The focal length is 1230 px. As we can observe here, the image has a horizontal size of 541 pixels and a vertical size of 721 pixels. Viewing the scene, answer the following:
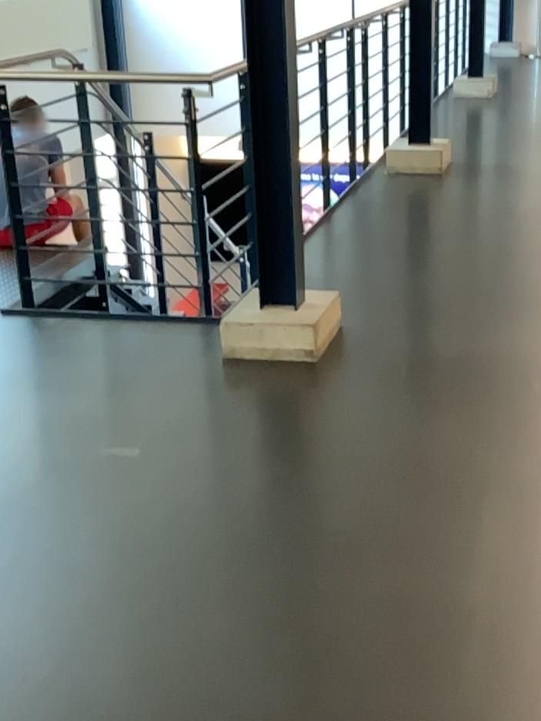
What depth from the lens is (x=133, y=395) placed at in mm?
4433

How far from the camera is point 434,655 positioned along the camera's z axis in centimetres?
272

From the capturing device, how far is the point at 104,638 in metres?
2.86

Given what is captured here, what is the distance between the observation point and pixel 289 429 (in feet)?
13.3

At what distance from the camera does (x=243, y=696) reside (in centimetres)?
261

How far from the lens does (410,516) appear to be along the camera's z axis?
341 centimetres

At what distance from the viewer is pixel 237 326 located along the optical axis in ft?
16.1

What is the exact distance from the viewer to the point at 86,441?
13.2ft
